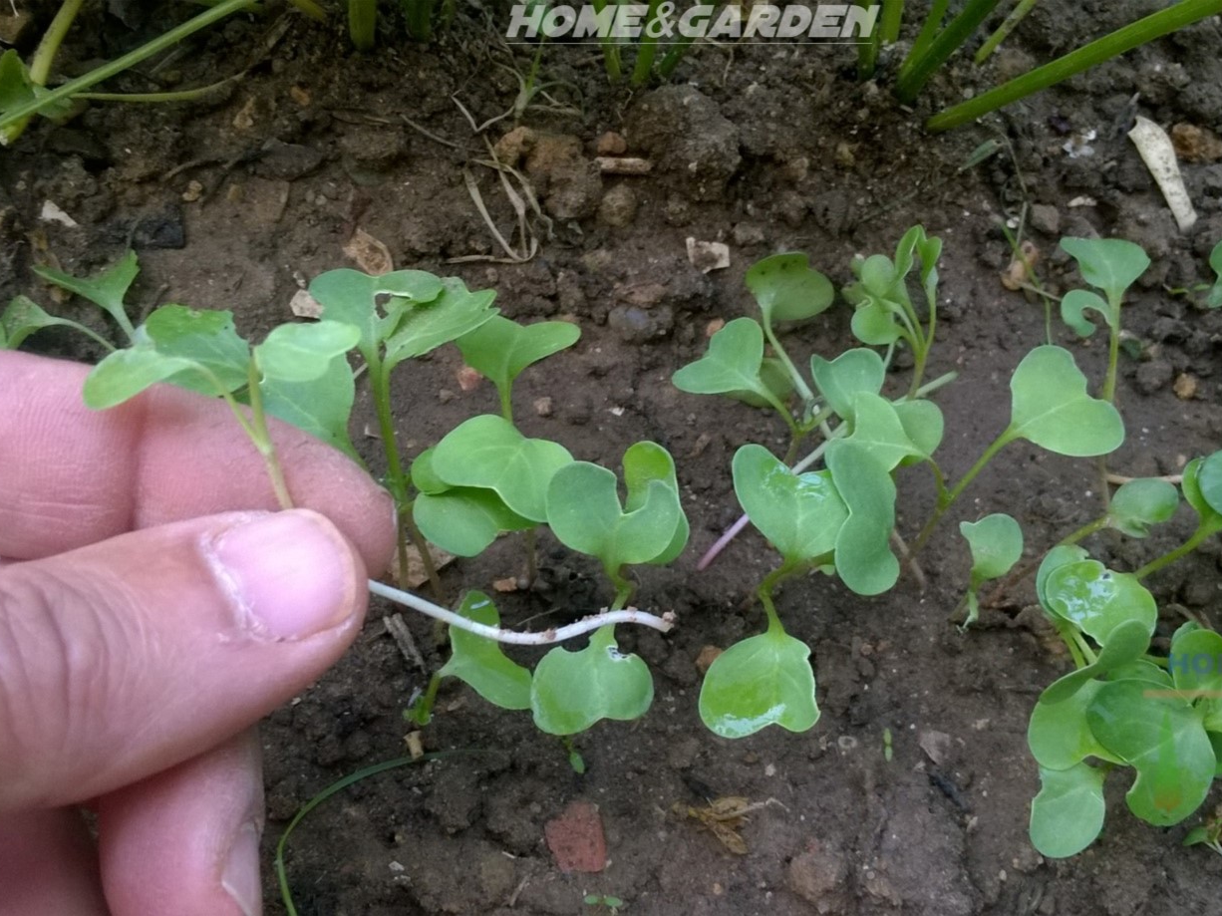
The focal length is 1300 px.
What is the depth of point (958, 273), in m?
0.187
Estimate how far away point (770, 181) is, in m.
0.185
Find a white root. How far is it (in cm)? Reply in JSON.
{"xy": [520, 634], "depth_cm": 13.1}
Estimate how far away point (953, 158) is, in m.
0.189
